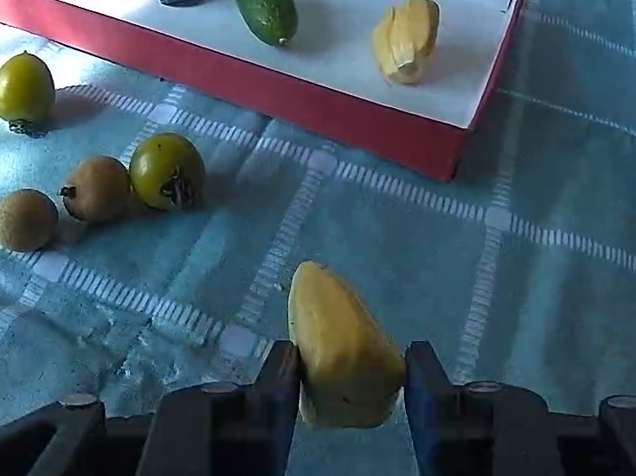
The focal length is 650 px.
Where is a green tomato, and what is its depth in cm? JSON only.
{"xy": [166, 167], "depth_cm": 26.8}
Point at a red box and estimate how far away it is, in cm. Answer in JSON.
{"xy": [421, 143], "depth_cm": 30.6}
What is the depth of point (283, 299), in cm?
26.7
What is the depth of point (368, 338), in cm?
13.4
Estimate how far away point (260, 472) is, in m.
0.092
